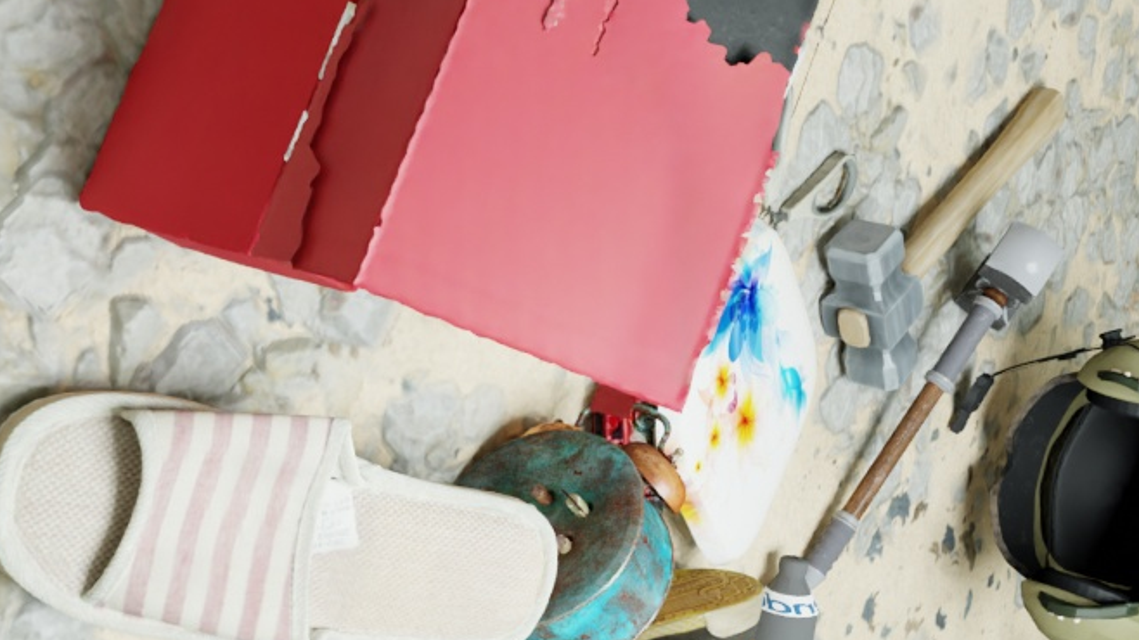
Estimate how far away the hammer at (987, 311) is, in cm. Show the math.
Opposite edges: (1045, 235), (802, 560)
True size parallel to the image plane ≈ 30.1 cm
Apparent size = √((1045 - 802)² + (560 - 235)²) = 406 px
Focal length ≈ 1590 px
Distance from the camera = focal length · true size / apparent size = 1590 · 30.1 / 406 = 117.9 cm
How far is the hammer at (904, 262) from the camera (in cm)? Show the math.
Opposite edges: (1038, 86), (862, 384)
True size parallel to the image plane ≈ 26.0 cm
Apparent size = √((1038 - 862)² + (384 - 86)²) = 346 px
Distance from the camera = focal length · true size / apparent size = 1590 · 26.0 / 346 = 119.5 cm
